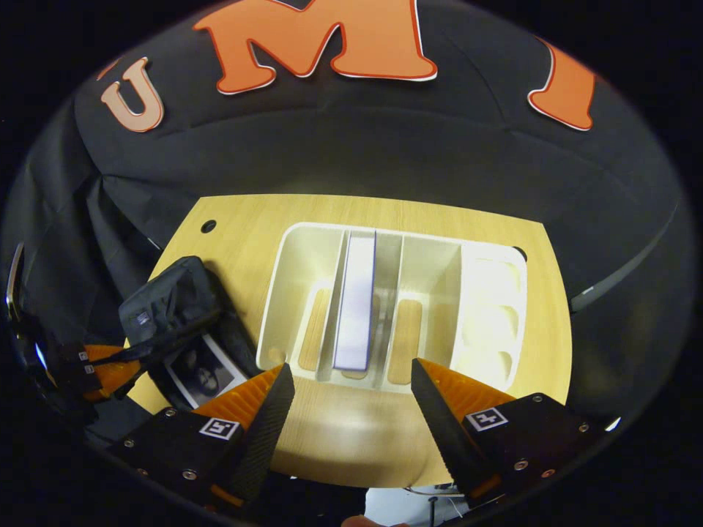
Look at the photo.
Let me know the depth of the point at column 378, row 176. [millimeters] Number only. 498
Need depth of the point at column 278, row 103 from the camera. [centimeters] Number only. 32
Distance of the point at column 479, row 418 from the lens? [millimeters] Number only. 65
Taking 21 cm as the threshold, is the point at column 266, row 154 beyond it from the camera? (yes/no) yes
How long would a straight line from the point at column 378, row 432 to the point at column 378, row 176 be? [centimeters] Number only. 59
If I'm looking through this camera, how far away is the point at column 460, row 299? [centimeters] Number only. 28
